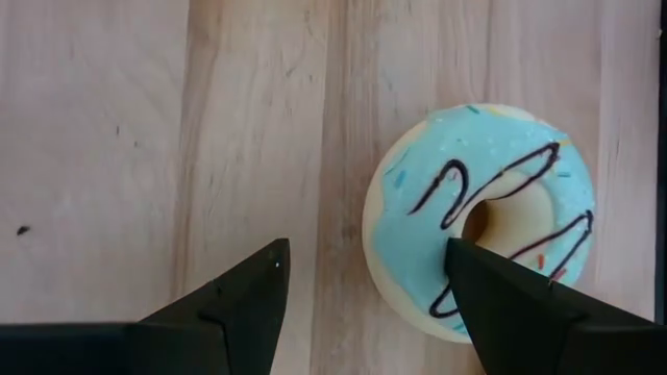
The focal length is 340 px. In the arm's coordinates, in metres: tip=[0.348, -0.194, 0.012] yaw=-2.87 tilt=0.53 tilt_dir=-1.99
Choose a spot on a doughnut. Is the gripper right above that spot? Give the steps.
Doughnut: at (480, 180)
Going straight down, the gripper lands at: (367, 249)
Gap right in the image ≈ 0.030 m
Gap up in the image ≈ 0.022 m
Image right, in the arm's axes = (cos(yaw), sin(yaw)) = (cos(-2.87), sin(-2.87)) = (-0.963, -0.268)
Image up, in the arm's axes = (-sin(yaw), cos(yaw)) = (0.268, -0.963)
Move = gap right × image right + gap up × image up = 0.030 × (-0.963, -0.268) + 0.022 × (0.268, -0.963) = (-0.023, -0.029) m
Goal = tip + move = (0.348, -0.194) + (-0.023, -0.029) = (0.325, -0.223) m
Distance to move = √((-0.023)² + (-0.029)²) = 0.037 m
Lined up (within 0.02 m)? 0.037 ≥ 0.02, so no
